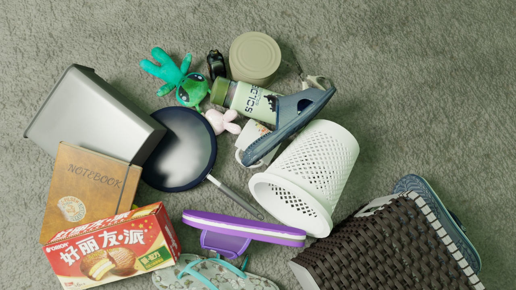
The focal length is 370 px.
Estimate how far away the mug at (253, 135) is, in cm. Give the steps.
Edge pixels: (264, 126), (240, 165)
Actual size across the view ≈ 10.5 cm
Apparent size = sqrt((264 - 240)^2 + (165 - 126)^2) = 46 px
Depth = focal length * actual size / apparent size = 370 * 10.5 / 46 = 84.5 cm
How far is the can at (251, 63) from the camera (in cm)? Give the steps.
Edge pixels: (255, 31), (255, 85)
Actual size across the view ≈ 13.3 cm
Apparent size = 85 - 31 = 54 px
Depth = focal length * actual size / apparent size = 370 * 13.3 / 54 = 91.1 cm
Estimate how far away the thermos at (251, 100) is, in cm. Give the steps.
Edge pixels: (211, 88), (276, 110)
Actual size across the view ≈ 16.2 cm
Apparent size = sqrt((276 - 211)^2 + (110 - 88)^2) = 69 px
Depth = focal length * actual size / apparent size = 370 * 16.2 / 69 = 86.9 cm
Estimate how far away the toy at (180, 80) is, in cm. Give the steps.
Edge pixels: (139, 62), (210, 91)
Actual size across the view ≈ 18.4 cm
Apparent size = sqrt((210 - 139)^2 + (91 - 62)^2) = 77 px
Depth = focal length * actual size / apparent size = 370 * 18.4 / 77 = 88.4 cm
